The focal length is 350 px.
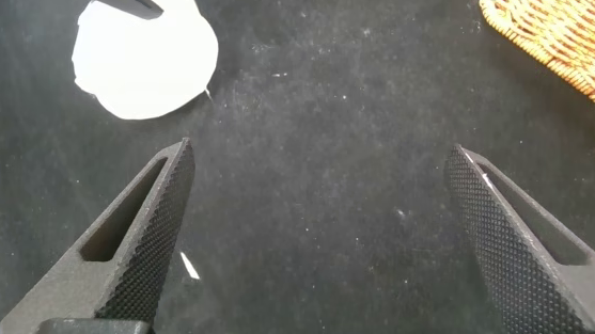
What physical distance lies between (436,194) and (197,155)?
0.16m

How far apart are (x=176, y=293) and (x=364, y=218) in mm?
129

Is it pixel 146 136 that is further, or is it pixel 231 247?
pixel 146 136

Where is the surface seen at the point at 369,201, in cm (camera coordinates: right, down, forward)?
(4.6, 2.2, 22.2)

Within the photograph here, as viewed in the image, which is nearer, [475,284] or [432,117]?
[475,284]

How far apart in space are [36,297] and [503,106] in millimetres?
259

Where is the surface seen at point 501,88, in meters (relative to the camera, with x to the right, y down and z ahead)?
(0.138, -0.053, 0.236)

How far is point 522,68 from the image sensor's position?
0.781 feet

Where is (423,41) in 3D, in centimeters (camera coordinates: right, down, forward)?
(9.2, -9.2, 25.6)

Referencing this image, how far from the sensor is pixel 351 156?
234 millimetres

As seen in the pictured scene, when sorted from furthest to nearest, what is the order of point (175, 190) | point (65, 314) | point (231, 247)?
point (231, 247) → point (175, 190) → point (65, 314)

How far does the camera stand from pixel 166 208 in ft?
0.34

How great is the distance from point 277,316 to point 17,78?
0.29 metres

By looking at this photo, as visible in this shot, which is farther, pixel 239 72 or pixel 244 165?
pixel 239 72

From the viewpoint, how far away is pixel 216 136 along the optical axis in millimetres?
251

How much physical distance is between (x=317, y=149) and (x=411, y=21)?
124 millimetres

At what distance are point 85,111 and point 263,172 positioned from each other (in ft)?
0.50

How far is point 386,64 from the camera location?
0.25 metres

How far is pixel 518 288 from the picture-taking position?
79 mm

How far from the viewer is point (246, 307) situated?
210 mm

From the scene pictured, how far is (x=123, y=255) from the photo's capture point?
0.259 ft

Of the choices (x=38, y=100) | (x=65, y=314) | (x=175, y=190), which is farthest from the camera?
(x=38, y=100)

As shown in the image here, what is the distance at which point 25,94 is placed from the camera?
280 millimetres
